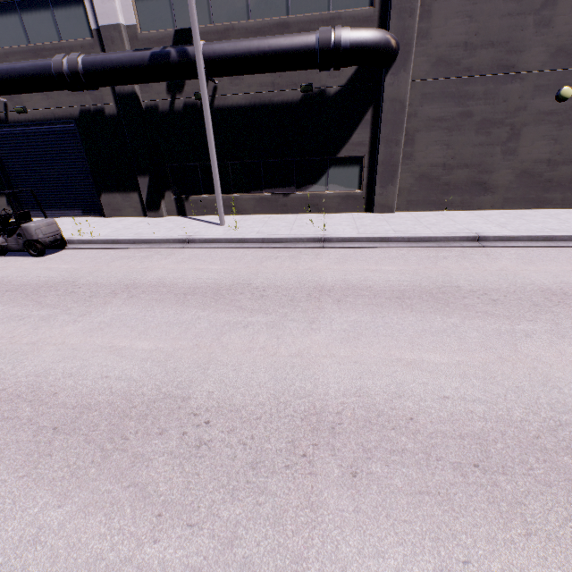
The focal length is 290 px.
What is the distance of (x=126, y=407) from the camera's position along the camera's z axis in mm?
3920

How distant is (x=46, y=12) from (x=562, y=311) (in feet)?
65.0

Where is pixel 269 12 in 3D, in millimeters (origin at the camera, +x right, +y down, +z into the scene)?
(-616, -10173, 10656)

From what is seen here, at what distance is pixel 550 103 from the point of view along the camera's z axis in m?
10.7

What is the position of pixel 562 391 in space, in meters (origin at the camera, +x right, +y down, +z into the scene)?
(3.70, 1.42, 3.82)

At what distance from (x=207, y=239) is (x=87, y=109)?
29.2 feet

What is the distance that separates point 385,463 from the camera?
3072 millimetres

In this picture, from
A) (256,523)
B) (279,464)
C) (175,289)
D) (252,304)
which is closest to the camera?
(256,523)

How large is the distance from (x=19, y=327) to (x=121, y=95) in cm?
1099

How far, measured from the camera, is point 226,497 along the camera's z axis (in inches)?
112

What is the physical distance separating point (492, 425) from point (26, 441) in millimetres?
5657

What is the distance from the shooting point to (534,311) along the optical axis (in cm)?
561

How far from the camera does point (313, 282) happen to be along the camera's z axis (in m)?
7.25

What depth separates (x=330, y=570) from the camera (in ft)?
7.59

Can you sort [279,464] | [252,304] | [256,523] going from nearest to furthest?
[256,523]
[279,464]
[252,304]

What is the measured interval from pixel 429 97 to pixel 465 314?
32.0 ft

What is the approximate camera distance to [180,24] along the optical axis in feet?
36.6

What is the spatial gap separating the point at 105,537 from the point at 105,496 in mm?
402

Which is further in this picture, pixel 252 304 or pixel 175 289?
pixel 175 289

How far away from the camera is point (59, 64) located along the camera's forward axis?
10.8m

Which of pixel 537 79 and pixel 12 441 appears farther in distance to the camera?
pixel 537 79

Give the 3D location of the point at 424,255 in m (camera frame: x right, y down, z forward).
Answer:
(4.21, -0.93, 8.67)

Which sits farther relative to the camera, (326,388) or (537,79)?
(537,79)
